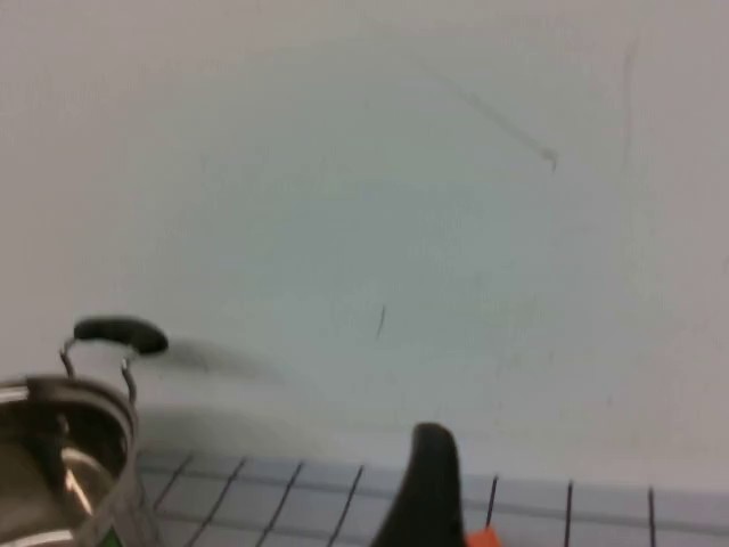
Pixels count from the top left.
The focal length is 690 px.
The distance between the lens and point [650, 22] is 33 centimetres.
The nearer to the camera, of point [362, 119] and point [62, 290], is point [362, 119].
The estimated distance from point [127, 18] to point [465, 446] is 34 centimetres.
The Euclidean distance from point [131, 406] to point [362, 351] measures 15 centimetres.
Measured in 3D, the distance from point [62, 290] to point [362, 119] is 28 centimetres.
